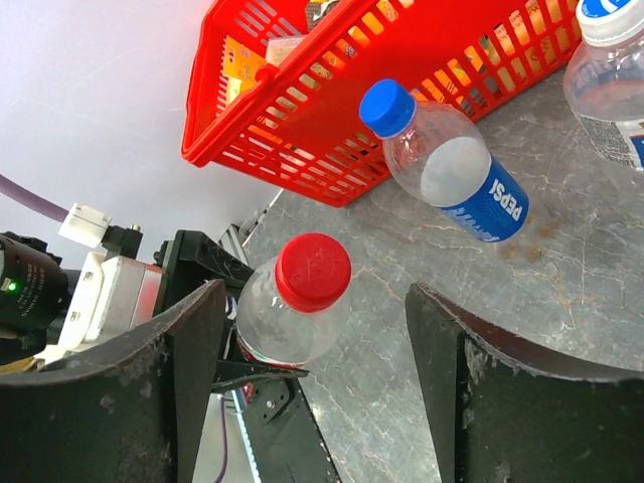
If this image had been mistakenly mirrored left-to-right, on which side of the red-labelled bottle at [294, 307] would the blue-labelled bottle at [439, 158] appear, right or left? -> left
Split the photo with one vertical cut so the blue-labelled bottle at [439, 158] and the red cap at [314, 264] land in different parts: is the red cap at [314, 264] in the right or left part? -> left
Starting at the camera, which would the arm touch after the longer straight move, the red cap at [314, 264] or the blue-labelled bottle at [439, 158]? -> the blue-labelled bottle
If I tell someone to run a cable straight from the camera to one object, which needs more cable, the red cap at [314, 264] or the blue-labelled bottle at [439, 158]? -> the blue-labelled bottle
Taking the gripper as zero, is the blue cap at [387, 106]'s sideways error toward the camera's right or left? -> right
